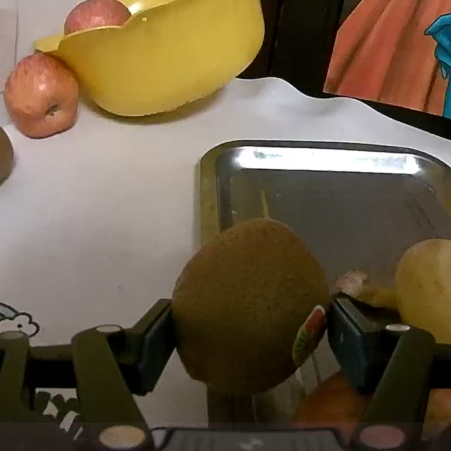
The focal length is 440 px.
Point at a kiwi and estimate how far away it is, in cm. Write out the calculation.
Pixel: (250, 305)
Edges: (180, 275), (297, 329)
Size in pixels = √((297 − 180)² + (329 − 275)²) = 129 px
Physical size ≈ 4.1 cm
Depth = focal length × physical size / size in pixels = 440 × 4.1 / 129 = 14.0 cm
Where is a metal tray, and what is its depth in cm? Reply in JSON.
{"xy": [368, 169], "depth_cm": 35.2}
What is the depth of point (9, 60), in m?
0.329
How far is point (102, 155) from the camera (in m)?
0.328
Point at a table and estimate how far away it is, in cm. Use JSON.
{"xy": [106, 205], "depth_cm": 27.7}
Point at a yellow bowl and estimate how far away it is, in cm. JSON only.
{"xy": [177, 56], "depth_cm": 31.0}
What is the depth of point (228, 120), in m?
0.412
